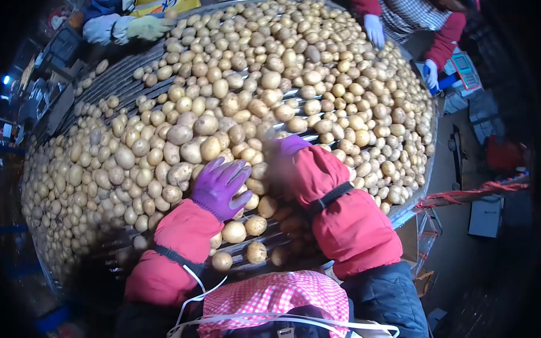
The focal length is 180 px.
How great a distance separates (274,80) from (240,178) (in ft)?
0.896

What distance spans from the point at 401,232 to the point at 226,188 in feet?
1.799

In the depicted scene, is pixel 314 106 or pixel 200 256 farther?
pixel 314 106

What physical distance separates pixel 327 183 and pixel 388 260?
0.541 feet

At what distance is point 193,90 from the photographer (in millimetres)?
448

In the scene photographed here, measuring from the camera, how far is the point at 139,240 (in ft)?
1.228

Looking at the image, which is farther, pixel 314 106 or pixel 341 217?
pixel 314 106

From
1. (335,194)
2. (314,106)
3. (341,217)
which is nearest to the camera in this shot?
(341,217)

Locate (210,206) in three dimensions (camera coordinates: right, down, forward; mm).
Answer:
(-118, 73, 337)

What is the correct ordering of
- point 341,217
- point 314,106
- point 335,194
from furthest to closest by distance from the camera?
point 314,106
point 335,194
point 341,217

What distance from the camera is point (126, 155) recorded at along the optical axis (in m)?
0.333

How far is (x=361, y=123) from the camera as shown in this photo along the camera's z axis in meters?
0.486

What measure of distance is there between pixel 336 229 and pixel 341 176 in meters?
0.091

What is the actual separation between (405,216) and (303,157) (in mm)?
448

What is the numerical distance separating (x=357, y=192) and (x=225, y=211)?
0.830 feet

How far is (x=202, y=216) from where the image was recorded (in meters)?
0.315

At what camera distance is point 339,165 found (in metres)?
0.301

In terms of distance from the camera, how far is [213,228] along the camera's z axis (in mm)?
342

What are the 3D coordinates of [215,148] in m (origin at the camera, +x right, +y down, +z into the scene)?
(-0.115, -0.043, 0.371)

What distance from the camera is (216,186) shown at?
337mm

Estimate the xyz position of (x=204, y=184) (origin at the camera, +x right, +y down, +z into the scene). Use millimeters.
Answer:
(-128, 30, 340)

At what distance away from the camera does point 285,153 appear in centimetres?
37.4
